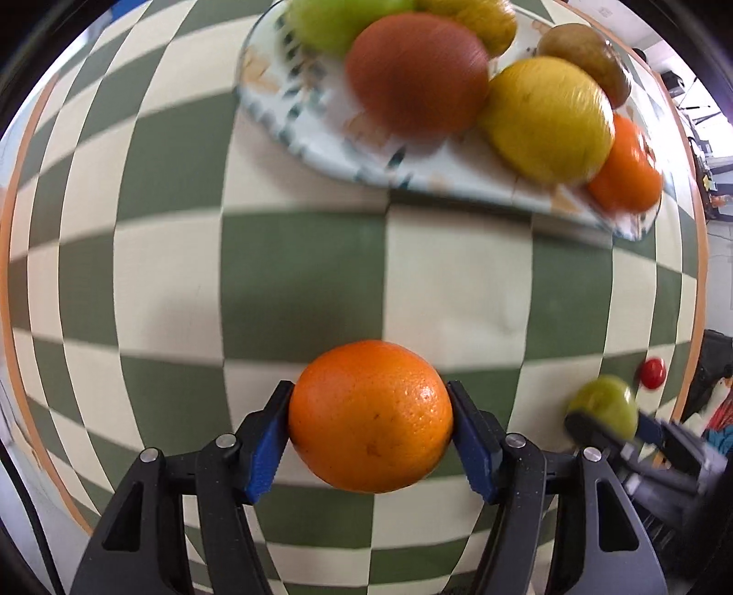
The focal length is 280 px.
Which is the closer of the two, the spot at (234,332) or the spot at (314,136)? The spot at (314,136)
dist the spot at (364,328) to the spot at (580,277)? 132 mm
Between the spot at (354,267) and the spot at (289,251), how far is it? 30 mm
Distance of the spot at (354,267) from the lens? 122 mm
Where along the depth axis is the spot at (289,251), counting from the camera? 119 mm
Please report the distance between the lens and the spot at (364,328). 126 mm
